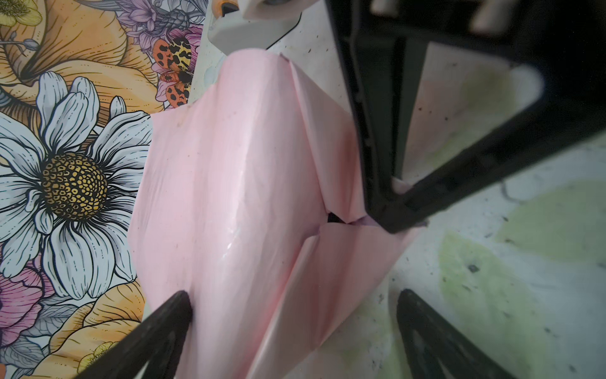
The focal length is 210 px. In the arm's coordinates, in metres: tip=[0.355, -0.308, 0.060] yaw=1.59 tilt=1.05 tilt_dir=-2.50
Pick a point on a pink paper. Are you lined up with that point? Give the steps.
Pink paper: pixel (253, 163)
Where the gripper would land if lowered vertically: (350, 293)
Error right in the picture ≈ 0.012 m (measured in the arm's xy plane; from this camera angle, the point appears left of the landing spot)
Error up in the picture ≈ 0.051 m
Picture right, in the arm's axes = (cos(yaw), sin(yaw)) = (cos(1.59), sin(1.59)) = (-0.019, 1.000)
Picture up, in the arm's axes = (-sin(yaw), cos(yaw)) = (-1.000, -0.019)
Move = error right · picture right + error up · picture up = 0.012 · (-0.019, 1.000) + 0.051 · (-1.000, -0.019) = (-0.051, 0.011) m
Goal = tip + move = (0.355, -0.308) + (-0.051, 0.011) = (0.304, -0.297) m
Length of the move = √((-0.051)² + 0.011²) = 0.052 m
Lined up (within 0.02 m)? 0.052 ≥ 0.02, so no
